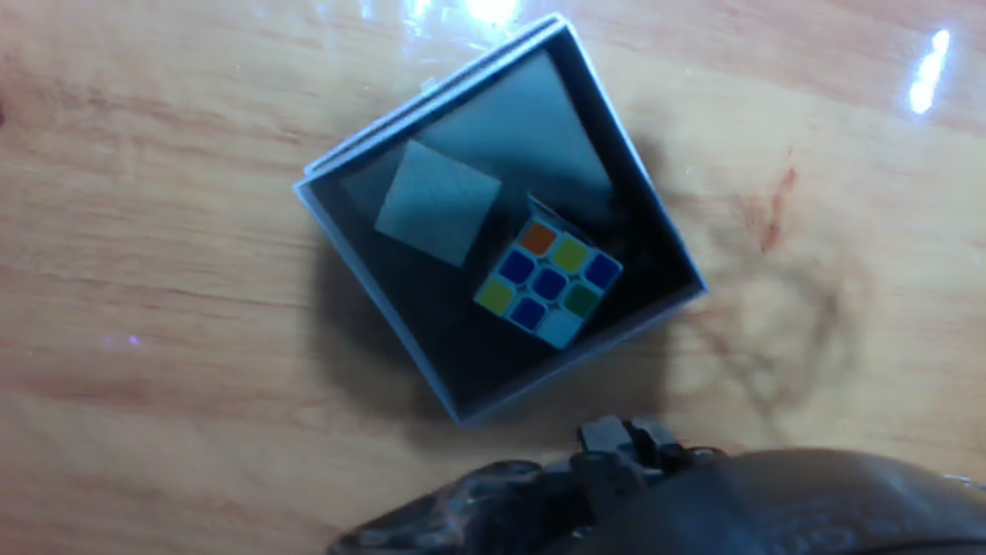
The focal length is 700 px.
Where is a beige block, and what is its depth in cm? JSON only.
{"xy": [439, 201], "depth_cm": 34.5}
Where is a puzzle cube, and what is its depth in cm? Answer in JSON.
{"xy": [546, 281], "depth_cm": 35.1}
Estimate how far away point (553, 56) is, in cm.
37.6
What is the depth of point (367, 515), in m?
0.46
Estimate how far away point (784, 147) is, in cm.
40.8
